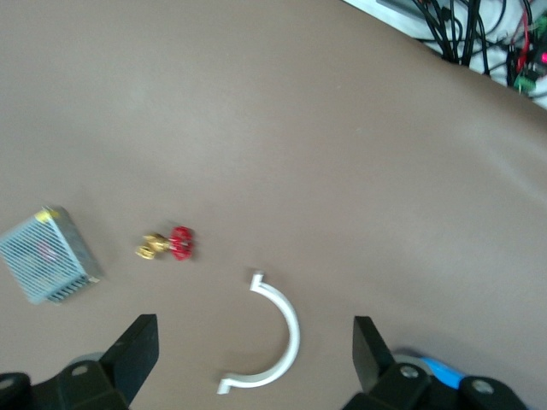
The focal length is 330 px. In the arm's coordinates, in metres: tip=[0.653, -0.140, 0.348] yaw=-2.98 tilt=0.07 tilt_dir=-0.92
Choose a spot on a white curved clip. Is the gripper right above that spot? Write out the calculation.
White curved clip: at (232, 380)
Going straight down, the gripper lands at: (278, 243)
Offset right in the image: about -0.075 m
Offset up in the image: about -0.212 m
Image right, in the arm's axes = (cos(yaw), sin(yaw)) = (cos(-2.98), sin(-2.98)) = (-0.987, -0.161)
Image up, in the arm's axes = (-sin(yaw), cos(yaw)) = (0.161, -0.987)
Move = offset right * image right + offset up * image up = -0.075 * (-0.987, -0.161) + (-0.212) * (0.161, -0.987) = (0.040, 0.221) m
Target = tip + move = (0.653, -0.140) + (0.040, 0.221) = (0.693, 0.081) m
Length of the move = sqrt(0.040^2 + 0.221^2) = 0.225 m
Lined up (within 0.02 m)? 0.225 >= 0.02, so no
